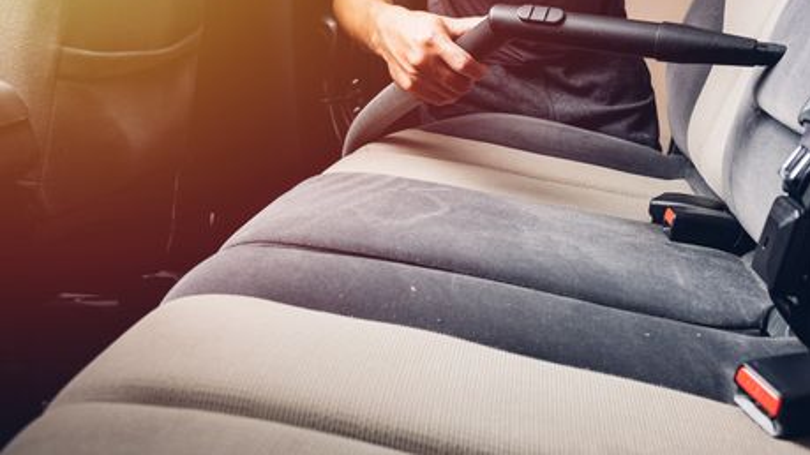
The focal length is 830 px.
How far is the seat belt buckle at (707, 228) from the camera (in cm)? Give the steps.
Opposite edges: (649, 217), (752, 240)
True span ≈ 11.0 cm
Span in pixels = sqrt((752 - 649)^2 + (240 - 217)^2) = 106 px
Distance = focal length * true span / span in pixels = 830 * 11.0 / 106 = 86.1 cm
